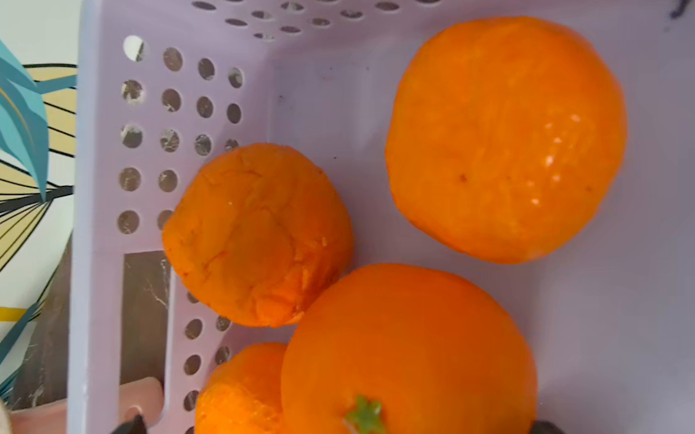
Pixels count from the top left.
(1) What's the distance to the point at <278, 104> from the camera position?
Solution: That's 8 inches.
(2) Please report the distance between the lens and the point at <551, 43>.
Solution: Depth: 4 inches.
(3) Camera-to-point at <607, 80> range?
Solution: I'd say 4 inches.
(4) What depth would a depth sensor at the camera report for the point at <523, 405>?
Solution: Roughly 4 inches from the viewpoint.
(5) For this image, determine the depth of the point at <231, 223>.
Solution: It's 5 inches away.
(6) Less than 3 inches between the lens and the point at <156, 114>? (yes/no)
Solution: no
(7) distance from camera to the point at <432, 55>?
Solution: Depth: 4 inches.
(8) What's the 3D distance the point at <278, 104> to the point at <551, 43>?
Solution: It's about 5 inches.
